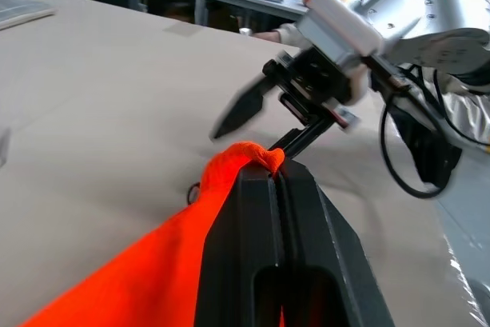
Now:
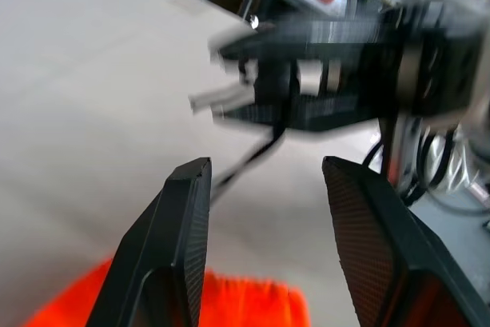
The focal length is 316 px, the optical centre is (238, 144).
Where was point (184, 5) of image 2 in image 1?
[178, 30]
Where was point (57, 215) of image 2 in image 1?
[94, 176]
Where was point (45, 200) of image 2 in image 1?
[83, 168]
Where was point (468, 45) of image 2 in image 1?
moved
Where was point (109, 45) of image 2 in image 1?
[118, 66]
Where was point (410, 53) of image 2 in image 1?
moved
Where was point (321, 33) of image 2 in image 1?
moved
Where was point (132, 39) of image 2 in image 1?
[136, 59]
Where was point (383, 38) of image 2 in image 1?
moved
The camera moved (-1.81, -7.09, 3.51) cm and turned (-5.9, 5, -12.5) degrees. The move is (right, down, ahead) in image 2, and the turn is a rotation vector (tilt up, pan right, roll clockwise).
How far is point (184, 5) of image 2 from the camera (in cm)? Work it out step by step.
Same point in image 1: (178, 30)
Lens distortion: small
Without the rotation = (178, 30) rotated by (5.9, -5, 12.5) degrees = (177, -25)
Shift in y = -25 - 5 = -30 px
Pixels from centre = -25 - 144 = -169 px
Depth = (focal length * move down - pixels from centre * move ahead) / shift = (316 * (-7.09) - (-169) * 3.51) / (-30) = (-2240.44 - (-593.19)) / (-30) = -1647.25 / (-30) = 54.9 cm
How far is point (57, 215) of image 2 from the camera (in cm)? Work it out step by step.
Same point in image 1: (94, 176)
Lens distortion: small
Without the rotation = (94, 176) rotated by (5.9, -5, 12.5) degrees = (59, 108)
Shift in y = 108 - 215 = -107 px
Pixels from centre = 108 - 144 = -36 px
Depth = (focal length * move down - pixels from centre * move ahead) / shift = (316 * (-7.09) - (-36) * 3.51) / (-107) = (-2240.44 - (-126.36)) / (-107) = -2114.08 / (-107) = 19.8 cm
